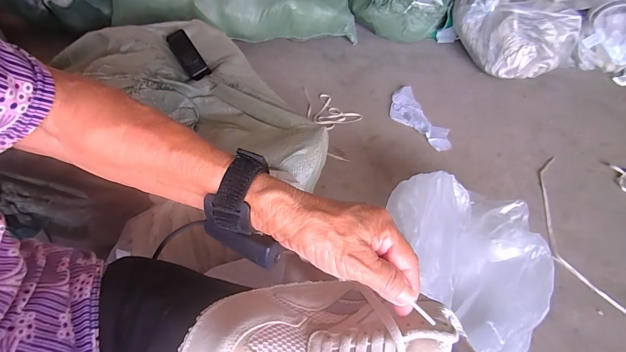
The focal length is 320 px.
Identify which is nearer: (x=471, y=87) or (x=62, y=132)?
(x=62, y=132)

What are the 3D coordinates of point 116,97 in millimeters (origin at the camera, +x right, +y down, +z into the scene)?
(-146, -58, 237)

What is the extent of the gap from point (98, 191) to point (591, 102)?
62.54 inches

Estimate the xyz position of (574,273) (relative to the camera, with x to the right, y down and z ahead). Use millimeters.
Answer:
(591, 221, 722)

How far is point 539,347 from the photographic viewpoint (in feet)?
2.039

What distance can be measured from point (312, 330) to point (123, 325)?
145mm

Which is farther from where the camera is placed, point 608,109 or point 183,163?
point 608,109

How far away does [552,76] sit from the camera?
123.1cm

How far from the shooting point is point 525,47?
44.18 inches

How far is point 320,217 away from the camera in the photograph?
0.216 meters

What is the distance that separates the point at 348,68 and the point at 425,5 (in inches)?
15.69

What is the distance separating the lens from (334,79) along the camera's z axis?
119.8cm

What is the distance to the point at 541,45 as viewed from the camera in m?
1.127

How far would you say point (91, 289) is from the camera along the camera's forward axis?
0.846 feet

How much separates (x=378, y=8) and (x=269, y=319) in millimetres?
1227

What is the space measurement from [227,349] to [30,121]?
19.8 centimetres

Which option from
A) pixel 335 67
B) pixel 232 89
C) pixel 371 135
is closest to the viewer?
pixel 232 89

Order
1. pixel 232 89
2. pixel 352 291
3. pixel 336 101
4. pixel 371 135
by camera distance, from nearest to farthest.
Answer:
pixel 352 291
pixel 232 89
pixel 371 135
pixel 336 101

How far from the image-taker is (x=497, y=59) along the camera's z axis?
117.2cm

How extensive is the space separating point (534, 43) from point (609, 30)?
340mm

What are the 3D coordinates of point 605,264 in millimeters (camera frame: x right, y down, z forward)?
(682, 207, 746)

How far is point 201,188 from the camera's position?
233 mm

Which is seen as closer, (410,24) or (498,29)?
(498,29)
